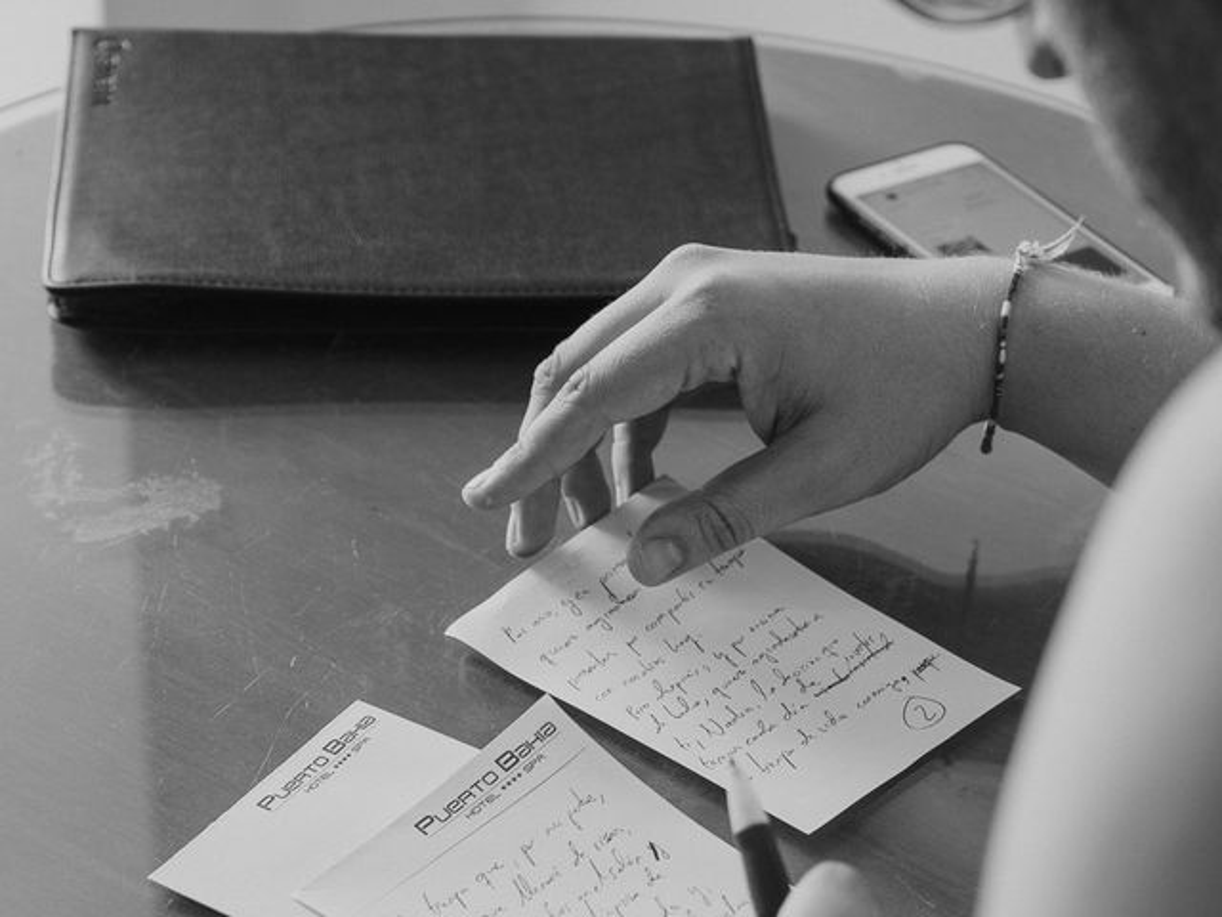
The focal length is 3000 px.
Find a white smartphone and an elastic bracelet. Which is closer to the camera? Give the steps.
White smartphone: pixel (965, 209), depth ≈ 103.4 cm
Elastic bracelet: pixel (1007, 306), depth ≈ 91.6 cm
Depths: 91.6 < 103.4
Closer: elastic bracelet
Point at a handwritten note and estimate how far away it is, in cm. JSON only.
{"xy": [734, 667], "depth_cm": 84.7}
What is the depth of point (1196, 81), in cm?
57.4
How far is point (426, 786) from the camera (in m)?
0.811
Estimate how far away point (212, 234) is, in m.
0.980
